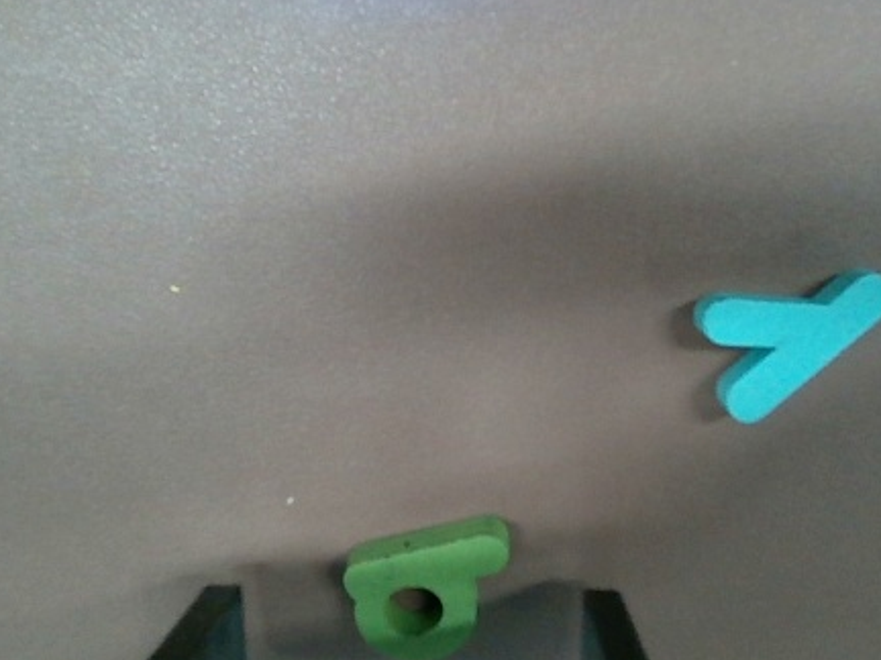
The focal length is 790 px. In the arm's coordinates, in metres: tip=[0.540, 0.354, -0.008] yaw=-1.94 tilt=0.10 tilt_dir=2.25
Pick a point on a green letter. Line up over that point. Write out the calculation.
Green letter: pixel (423, 587)
Going straight down, the gripper lands at: (418, 624)
Offset right in the image ~ 0.002 m
Offset up in the image ~ 0.014 m
Image right, in the arm's axes = (cos(yaw), sin(yaw)) = (cos(-1.94), sin(-1.94)) = (-0.361, -0.933)
Image up, in the arm's axes = (-sin(yaw), cos(yaw)) = (0.933, -0.361)
Move = offset right * image right + offset up * image up = 0.002 * (-0.361, -0.933) + 0.014 * (0.933, -0.361) = (0.012, -0.007) m
Goal = tip + move = (0.540, 0.354) + (0.012, -0.007) = (0.552, 0.347) m
Distance to move = sqrt(0.012**2 + (-0.007)**2) = 0.014 m
Lined up before the move (within 0.02 m)? 0.014 < 0.02, so yes
